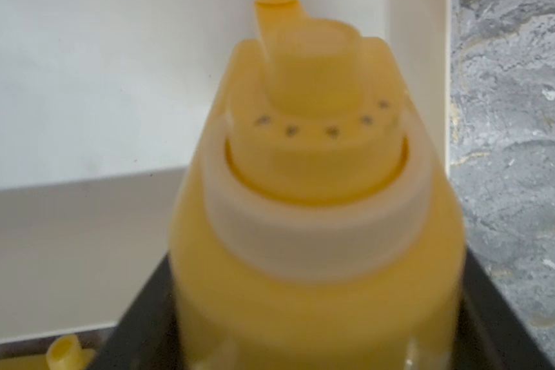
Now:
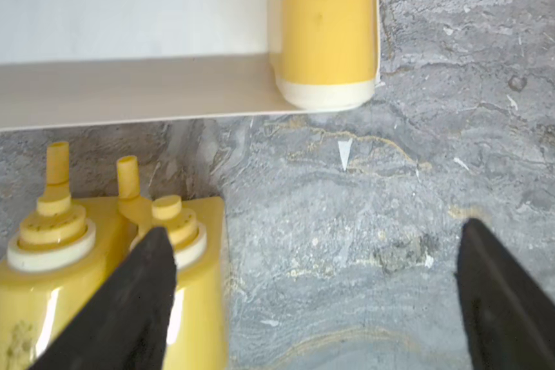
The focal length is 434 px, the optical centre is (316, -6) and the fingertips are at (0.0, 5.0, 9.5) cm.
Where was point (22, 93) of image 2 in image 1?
out of view
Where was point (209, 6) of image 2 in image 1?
[166, 96]
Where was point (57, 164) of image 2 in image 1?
out of view
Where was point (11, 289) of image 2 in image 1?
out of view
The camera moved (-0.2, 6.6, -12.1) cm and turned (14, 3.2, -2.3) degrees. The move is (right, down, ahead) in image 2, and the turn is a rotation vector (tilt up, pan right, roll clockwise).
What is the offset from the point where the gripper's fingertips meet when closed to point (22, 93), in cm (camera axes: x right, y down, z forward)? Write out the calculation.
Match in image 1: out of view, so can't triangulate
Depth by eye ≈ 24.6 cm
Right of the camera ≈ -16.6 cm
Down from the camera ≈ 5.2 cm
From the fingertips = (right, down, depth) - fingertips = (-16.6, 5.2, 24.6) - (0.0, 5.0, 9.5) = (-16.6, 0.2, 15.1) cm
Between the fingers? no
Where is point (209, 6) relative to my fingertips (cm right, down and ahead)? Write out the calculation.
Match in image 1: (166, 96)
Lens distortion: small
Corrected for the turn = (166, 96) rotated by (-14, -3.2, 2.3) degrees = (116, 214)
Disparity in y = 214 - 6 = 208 px
Pixels from centre = 214 - (-6) = 220 px
Depth = (focal length * move down - pixels from centre * move ahead) / disparity = (434 * 6.6 - 220 * (-12.1)) / 208 = (2864.4 - (-2662)) / 208 = 5526.4 / 208 = 26.6 cm
Right of the camera = (x - centre x) * depth / focal length = (209 - 316) * 26.6 / 434 = -6.6 cm
Down from the camera = (y - centre y) * depth / focal length = (6 - (-6)) * 26.6 / 434 = 0.7 cm
From the fingertips = (right, down, depth) - fingertips = (-6.6, 0.7, 26.6) - (0.0, 5.0, 9.5) = (-6.6, -4.3, 17.1) cm
Between the fingers? no
